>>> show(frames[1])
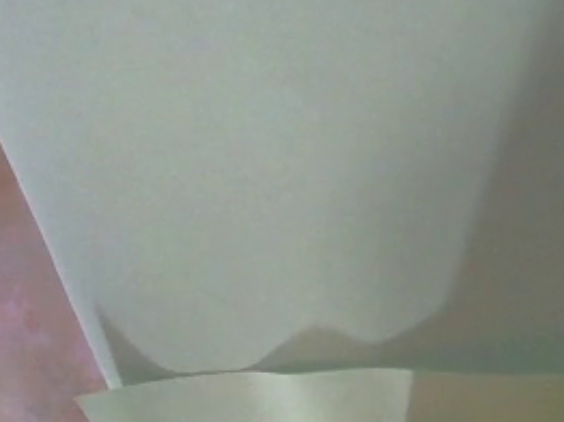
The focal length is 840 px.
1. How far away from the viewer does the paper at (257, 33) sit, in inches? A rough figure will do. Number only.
3
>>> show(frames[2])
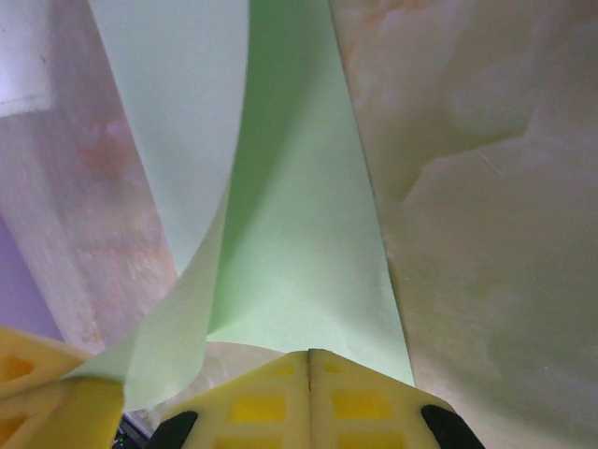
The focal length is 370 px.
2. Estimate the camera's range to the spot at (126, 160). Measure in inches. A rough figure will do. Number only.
7
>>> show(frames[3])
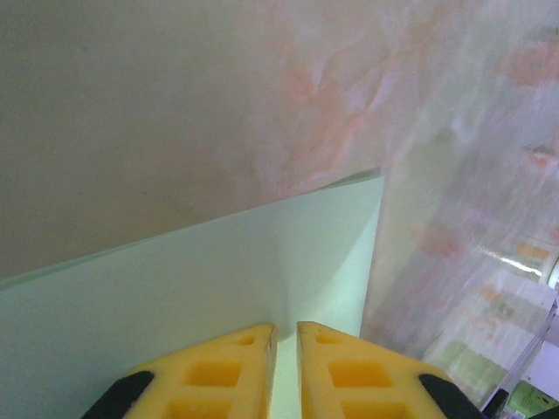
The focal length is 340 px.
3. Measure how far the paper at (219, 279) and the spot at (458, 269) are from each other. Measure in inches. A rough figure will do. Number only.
6
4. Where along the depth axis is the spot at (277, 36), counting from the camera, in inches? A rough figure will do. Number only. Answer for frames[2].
3
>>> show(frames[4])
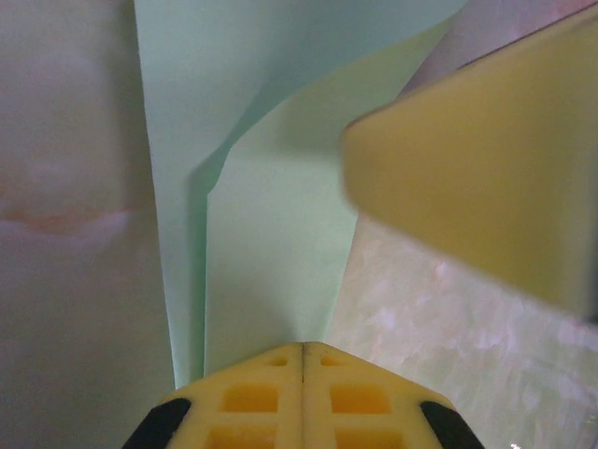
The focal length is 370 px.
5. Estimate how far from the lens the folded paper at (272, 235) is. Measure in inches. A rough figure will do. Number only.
3
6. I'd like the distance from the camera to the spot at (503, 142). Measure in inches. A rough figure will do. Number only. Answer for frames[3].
6
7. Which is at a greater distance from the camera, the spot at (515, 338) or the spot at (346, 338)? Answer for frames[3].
spot at (515, 338)
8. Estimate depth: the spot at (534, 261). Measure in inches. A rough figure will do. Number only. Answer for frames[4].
2
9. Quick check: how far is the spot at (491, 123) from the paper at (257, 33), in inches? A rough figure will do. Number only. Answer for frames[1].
1
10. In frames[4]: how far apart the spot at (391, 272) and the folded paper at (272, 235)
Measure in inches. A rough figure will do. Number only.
2
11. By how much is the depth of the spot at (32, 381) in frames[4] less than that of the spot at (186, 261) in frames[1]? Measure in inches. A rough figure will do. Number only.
2
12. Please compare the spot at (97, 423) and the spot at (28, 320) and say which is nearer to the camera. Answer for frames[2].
spot at (97, 423)
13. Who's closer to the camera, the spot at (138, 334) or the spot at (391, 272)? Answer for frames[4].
spot at (138, 334)
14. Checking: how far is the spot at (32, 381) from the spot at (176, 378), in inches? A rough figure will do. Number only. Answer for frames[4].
1
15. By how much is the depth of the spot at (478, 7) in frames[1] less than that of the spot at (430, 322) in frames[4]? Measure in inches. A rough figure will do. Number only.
3
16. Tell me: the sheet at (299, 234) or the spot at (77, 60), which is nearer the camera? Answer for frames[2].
sheet at (299, 234)
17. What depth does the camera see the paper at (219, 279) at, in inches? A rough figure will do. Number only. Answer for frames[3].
3
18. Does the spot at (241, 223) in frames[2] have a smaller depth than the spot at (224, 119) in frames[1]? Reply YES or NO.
NO
